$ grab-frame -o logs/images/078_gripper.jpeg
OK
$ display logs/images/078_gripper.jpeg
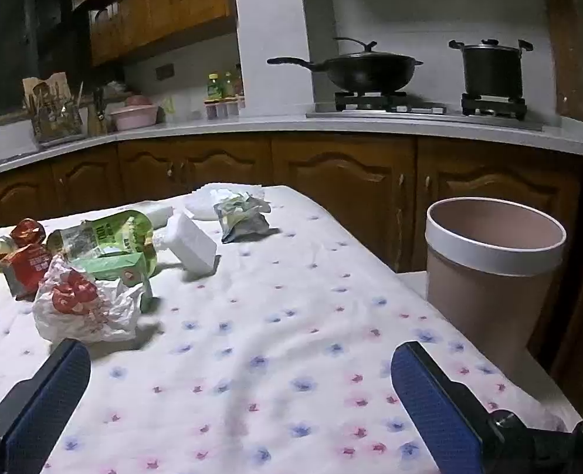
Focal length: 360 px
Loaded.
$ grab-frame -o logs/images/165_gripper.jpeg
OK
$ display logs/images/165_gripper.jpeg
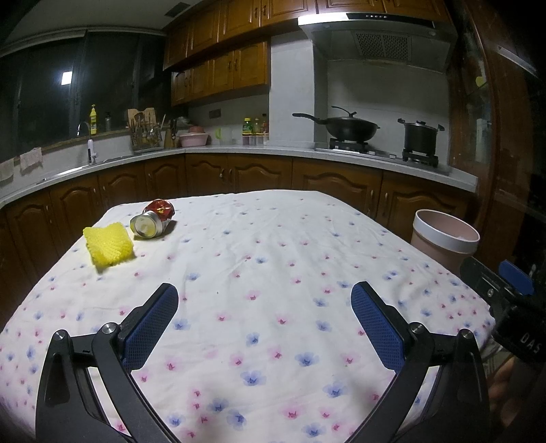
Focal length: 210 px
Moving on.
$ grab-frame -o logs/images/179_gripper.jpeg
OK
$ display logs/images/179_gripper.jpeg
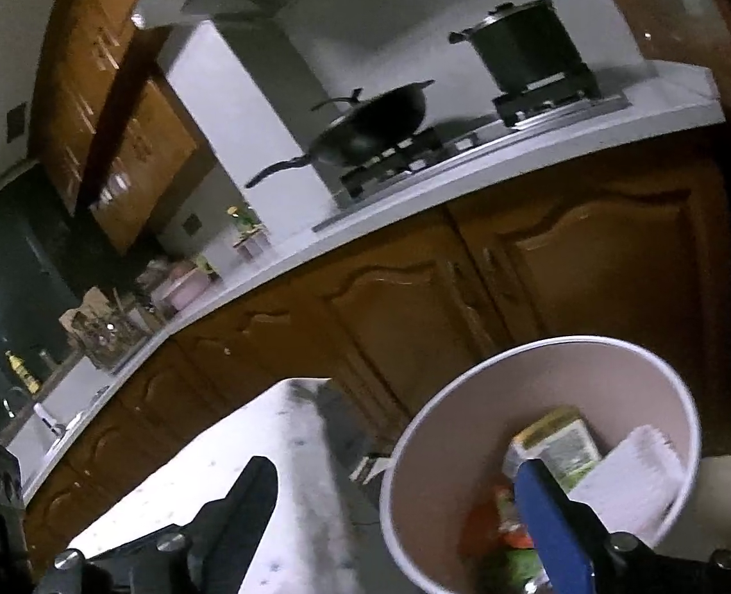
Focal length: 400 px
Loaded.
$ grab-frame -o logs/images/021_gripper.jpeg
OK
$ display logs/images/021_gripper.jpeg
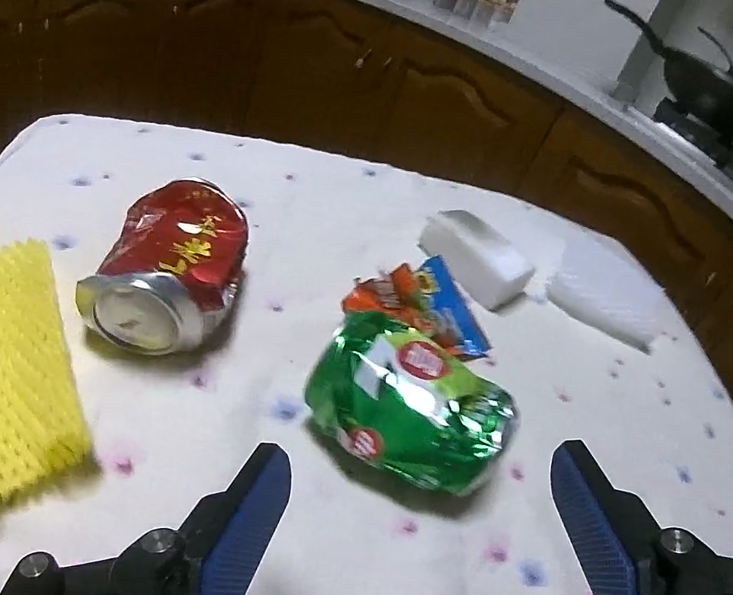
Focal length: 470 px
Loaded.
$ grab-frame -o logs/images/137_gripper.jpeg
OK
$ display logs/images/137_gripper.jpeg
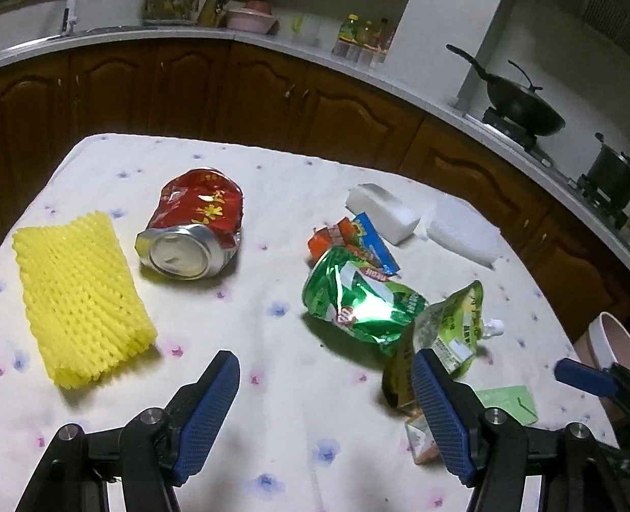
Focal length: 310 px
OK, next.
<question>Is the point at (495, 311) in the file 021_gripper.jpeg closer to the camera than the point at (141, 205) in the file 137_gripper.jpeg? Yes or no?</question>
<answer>No</answer>
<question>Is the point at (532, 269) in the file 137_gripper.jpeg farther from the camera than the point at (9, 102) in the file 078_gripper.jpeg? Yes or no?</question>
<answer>No</answer>
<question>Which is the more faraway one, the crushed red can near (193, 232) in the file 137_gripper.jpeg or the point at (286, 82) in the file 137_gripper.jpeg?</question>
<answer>The point at (286, 82) in the file 137_gripper.jpeg</answer>
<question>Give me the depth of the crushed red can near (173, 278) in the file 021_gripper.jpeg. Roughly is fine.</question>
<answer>8 inches</answer>
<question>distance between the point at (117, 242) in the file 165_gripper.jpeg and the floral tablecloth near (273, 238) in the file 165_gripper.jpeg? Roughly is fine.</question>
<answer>11 inches</answer>
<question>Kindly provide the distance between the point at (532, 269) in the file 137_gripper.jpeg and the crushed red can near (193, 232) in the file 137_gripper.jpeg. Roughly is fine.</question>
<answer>37 inches</answer>
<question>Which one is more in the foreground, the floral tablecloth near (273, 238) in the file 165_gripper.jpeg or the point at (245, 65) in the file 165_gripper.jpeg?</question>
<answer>The floral tablecloth near (273, 238) in the file 165_gripper.jpeg</answer>
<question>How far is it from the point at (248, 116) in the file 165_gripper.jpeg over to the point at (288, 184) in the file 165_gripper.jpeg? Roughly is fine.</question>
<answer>39 inches</answer>
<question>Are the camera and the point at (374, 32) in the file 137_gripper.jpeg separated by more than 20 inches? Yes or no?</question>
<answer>Yes</answer>
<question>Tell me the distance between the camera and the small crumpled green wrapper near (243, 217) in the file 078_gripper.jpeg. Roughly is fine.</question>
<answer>18 inches</answer>
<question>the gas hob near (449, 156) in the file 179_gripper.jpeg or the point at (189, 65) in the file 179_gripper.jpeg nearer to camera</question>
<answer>The gas hob near (449, 156) in the file 179_gripper.jpeg</answer>
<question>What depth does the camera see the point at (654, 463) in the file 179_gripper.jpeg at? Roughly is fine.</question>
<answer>7 inches</answer>
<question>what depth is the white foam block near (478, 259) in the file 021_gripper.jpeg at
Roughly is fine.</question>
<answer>13 inches</answer>
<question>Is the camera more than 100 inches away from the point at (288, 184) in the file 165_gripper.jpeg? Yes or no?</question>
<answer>No</answer>
